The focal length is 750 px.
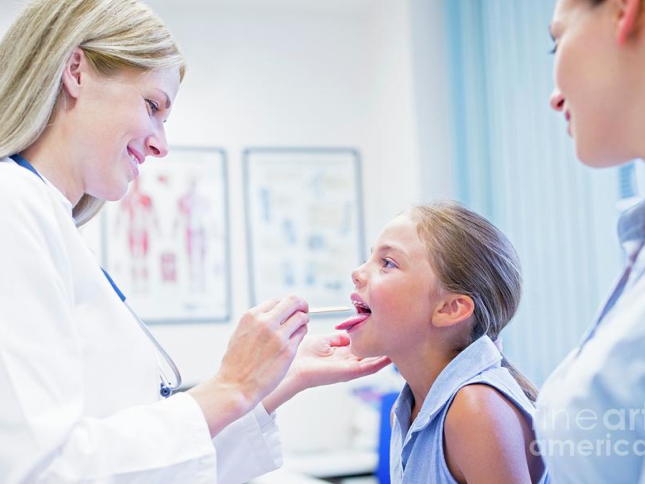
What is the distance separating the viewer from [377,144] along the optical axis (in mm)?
4363

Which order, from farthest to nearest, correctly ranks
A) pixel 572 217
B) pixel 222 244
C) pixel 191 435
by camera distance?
pixel 222 244 > pixel 572 217 > pixel 191 435

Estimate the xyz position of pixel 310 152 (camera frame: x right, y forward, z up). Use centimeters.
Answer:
(-7, 426, 51)

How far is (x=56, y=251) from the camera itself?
110 cm

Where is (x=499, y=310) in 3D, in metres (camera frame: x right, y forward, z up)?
(0.38, 1.62, -0.15)

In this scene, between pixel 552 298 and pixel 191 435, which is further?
pixel 552 298

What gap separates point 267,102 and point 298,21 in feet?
1.71

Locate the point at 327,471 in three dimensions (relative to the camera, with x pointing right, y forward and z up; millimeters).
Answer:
(25, 3504, -1079)

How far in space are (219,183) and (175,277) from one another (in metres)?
0.57

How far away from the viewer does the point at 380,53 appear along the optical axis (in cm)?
430

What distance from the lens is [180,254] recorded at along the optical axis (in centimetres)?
398

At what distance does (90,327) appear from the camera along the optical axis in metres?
1.14

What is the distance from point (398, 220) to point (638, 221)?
34.0 inches

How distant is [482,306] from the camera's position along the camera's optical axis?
1592 mm

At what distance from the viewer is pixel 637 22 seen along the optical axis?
0.79 metres

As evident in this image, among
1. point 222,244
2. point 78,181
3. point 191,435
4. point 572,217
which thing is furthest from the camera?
point 222,244

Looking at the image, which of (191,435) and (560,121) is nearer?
(191,435)

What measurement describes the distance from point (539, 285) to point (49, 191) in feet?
8.54

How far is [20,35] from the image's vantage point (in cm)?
129

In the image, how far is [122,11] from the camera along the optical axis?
52.5 inches

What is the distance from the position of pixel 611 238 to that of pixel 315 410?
1852mm

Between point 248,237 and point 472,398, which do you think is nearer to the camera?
point 472,398

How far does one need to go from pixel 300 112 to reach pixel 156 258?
1.18 m
